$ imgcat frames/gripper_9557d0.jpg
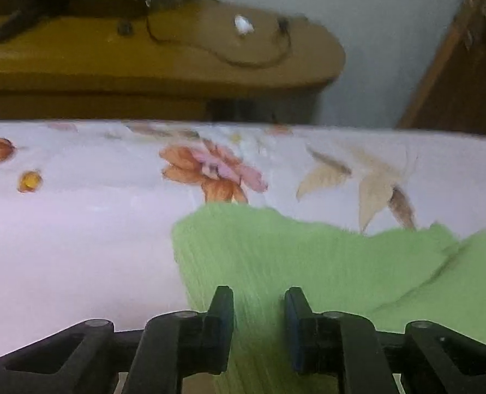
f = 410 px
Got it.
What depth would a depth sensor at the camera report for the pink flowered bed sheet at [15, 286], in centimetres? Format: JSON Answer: {"estimate_cm": 16.2}
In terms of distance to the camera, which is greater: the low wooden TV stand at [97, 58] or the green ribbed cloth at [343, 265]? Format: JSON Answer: {"estimate": "low wooden TV stand"}
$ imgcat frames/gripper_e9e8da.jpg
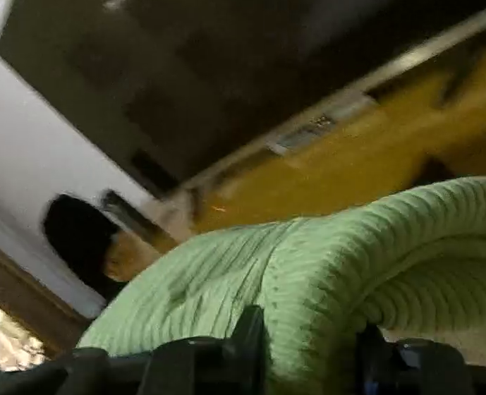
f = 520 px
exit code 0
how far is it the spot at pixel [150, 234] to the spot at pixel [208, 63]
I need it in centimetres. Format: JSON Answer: {"estimate_cm": 64.6}
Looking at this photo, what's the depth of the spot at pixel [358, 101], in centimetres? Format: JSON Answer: {"estimate_cm": 98.5}
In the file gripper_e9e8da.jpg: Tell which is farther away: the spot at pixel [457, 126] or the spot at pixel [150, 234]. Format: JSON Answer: {"estimate": "spot at pixel [150, 234]"}
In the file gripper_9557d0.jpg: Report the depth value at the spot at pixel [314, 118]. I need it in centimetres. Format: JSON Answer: {"estimate_cm": 127.9}
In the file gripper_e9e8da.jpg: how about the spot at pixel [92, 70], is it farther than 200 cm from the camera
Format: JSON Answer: {"estimate": false}
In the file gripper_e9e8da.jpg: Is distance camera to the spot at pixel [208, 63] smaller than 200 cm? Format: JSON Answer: {"estimate": true}
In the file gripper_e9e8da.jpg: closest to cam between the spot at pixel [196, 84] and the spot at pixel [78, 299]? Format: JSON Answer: {"estimate": "spot at pixel [196, 84]"}
